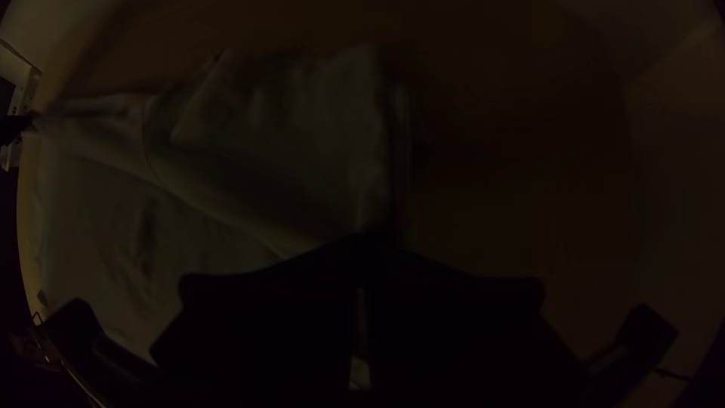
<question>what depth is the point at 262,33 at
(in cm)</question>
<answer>It's 19.2 cm away.</answer>
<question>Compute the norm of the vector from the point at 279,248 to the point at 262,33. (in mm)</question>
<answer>Just about 178 mm.</answer>
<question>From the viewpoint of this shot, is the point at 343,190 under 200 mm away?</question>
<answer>yes</answer>
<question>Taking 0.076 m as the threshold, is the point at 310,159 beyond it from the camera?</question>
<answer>yes</answer>
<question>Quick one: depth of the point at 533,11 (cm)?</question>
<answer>20.9 cm from the camera.</answer>
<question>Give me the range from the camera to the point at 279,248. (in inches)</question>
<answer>The point at 279,248 sits about 5.5 in away.</answer>
